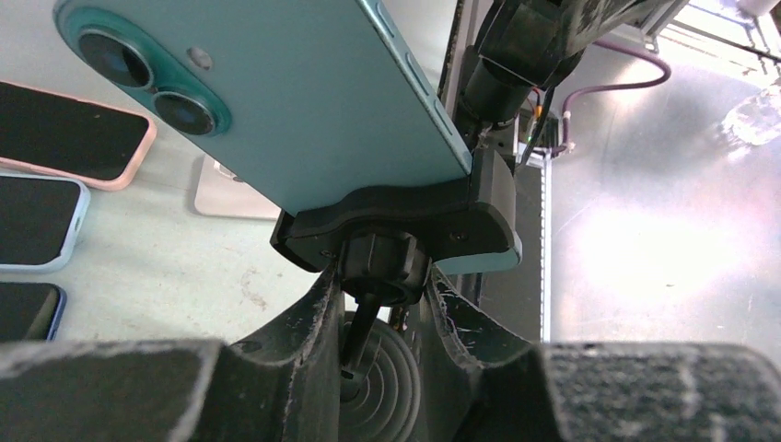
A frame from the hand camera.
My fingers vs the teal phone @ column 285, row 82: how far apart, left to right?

left: 2 cm

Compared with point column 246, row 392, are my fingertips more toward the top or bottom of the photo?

top

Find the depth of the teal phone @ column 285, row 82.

9 cm

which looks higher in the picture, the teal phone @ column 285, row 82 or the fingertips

the teal phone @ column 285, row 82

